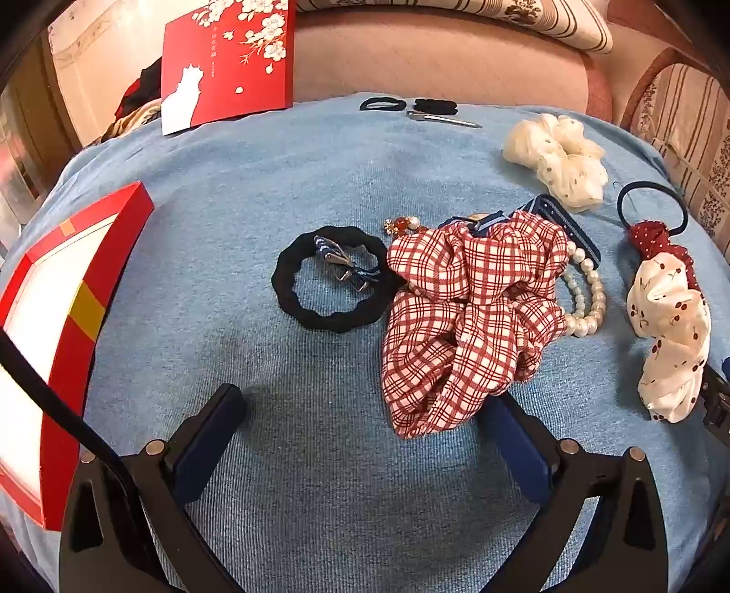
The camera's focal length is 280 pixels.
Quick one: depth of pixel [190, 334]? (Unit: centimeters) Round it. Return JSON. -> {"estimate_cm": 12}
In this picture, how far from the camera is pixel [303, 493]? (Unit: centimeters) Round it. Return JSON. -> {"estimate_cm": 8}
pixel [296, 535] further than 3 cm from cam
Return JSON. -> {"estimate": true}
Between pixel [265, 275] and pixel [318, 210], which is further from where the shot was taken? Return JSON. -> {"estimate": "pixel [318, 210]"}
